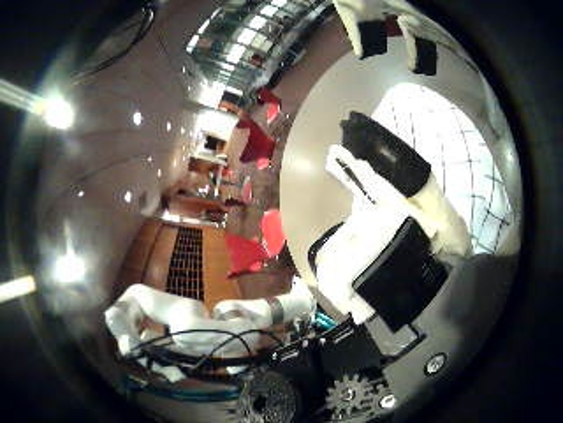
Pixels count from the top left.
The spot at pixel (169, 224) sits 3.63 m from the camera.
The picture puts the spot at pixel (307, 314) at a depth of 0.39 m.
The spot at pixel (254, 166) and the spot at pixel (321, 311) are 3.40 m apart.
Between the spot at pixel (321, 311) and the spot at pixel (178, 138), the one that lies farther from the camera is the spot at pixel (178, 138).
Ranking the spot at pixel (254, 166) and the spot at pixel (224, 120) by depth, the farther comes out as the spot at pixel (224, 120).
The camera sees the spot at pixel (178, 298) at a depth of 0.25 m.
